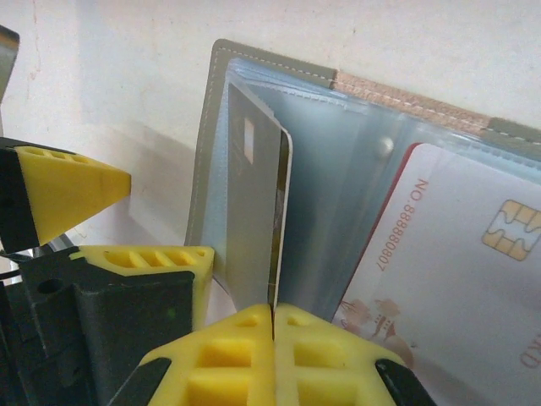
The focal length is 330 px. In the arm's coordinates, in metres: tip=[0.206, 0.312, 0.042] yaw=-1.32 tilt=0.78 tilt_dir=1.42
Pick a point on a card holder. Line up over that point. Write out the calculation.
Card holder: pixel (355, 169)
Where the gripper would land: (320, 295)
Offset right in the image ≈ 0.010 m
Offset up in the image ≈ 0.042 m
Image right, in the arm's axes = (cos(yaw), sin(yaw)) = (cos(-1.32), sin(-1.32)) = (0.248, -0.969)
Image up, in the arm's axes = (-sin(yaw), cos(yaw)) = (0.969, 0.248)
Move = offset right × image right + offset up × image up = 0.010 × (0.248, -0.969) + 0.042 × (0.969, 0.248) = (0.043, 0.001) m
Target = tip + move = (0.206, 0.312) + (0.043, 0.001) = (0.249, 0.313) m
Length of the move = √(0.043² + 0.001²) = 0.043 m
Lined up already (within 0.02 m)? 0.043 ≥ 0.02, so no
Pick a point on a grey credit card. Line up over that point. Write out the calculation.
Grey credit card: pixel (254, 211)
Where the gripper would land: (320, 295)
Offset right in the image ≈ -0.020 m
Offset up in the image ≈ 0.027 m
Image right, in the arm's axes = (cos(yaw), sin(yaw)) = (cos(-1.32), sin(-1.32)) = (0.248, -0.969)
Image up, in the arm's axes = (-sin(yaw), cos(yaw)) = (0.969, 0.248)
Move = offset right × image right + offset up × image up = -0.020 × (0.248, -0.969) + 0.027 × (0.969, 0.248) = (0.021, 0.026) m
Target = tip + move = (0.206, 0.312) + (0.021, 0.026) = (0.227, 0.338) m
Length of the move = √(0.021² + 0.026²) = 0.033 m
Lined up already (within 0.02 m)? 0.033 ≥ 0.02, so no
